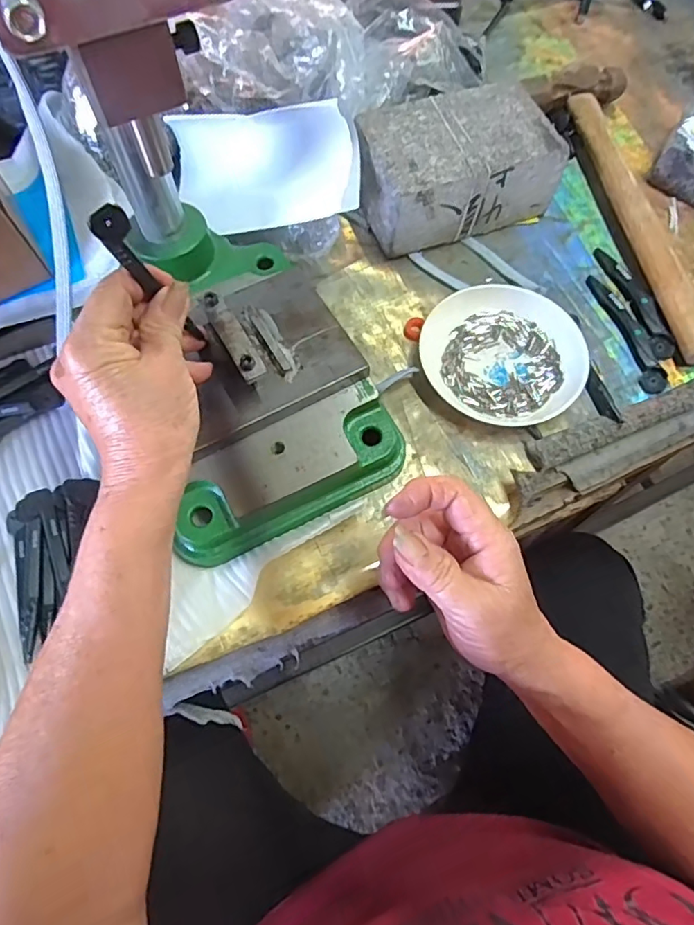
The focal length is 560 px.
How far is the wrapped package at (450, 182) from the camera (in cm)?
46.2
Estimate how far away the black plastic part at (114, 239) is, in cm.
28.7
